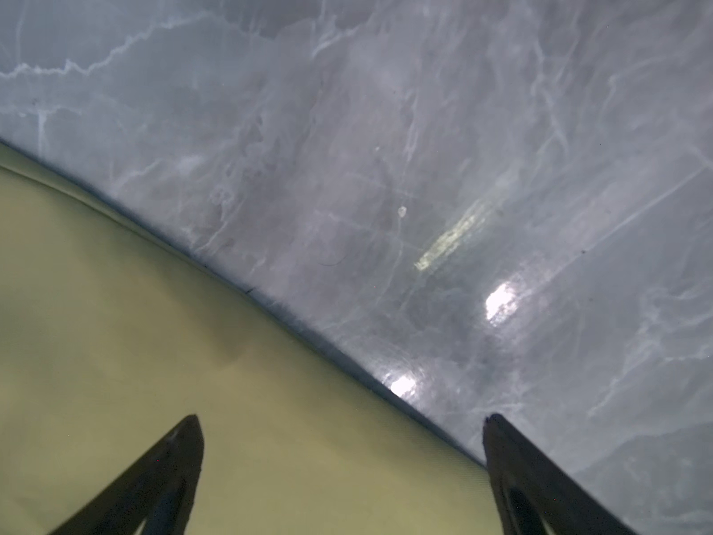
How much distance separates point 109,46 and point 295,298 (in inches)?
4.03

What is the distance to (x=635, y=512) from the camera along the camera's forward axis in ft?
0.39

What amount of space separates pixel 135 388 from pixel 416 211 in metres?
0.14

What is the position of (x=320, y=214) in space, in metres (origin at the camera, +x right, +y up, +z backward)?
(-0.013, 0.017, -0.103)

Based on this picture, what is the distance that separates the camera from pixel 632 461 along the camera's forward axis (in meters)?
0.11

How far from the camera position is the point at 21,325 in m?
0.12

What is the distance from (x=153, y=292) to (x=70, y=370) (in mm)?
58

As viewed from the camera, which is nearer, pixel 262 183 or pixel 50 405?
pixel 262 183

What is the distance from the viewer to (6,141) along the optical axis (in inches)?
4.19

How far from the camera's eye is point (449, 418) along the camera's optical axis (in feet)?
0.38

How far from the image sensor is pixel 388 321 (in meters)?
0.11

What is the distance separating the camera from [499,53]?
3.43 inches

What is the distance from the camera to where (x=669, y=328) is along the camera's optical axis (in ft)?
0.33

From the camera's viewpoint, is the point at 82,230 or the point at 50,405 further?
the point at 50,405

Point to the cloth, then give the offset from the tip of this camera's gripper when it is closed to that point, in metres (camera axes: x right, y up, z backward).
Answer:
(87,347), offset (-0.110, 0.016, -0.029)

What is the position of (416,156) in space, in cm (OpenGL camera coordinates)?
(1.9, 3.3, -9.6)

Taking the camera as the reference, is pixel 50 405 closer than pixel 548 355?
No

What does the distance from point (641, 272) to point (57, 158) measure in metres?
0.20
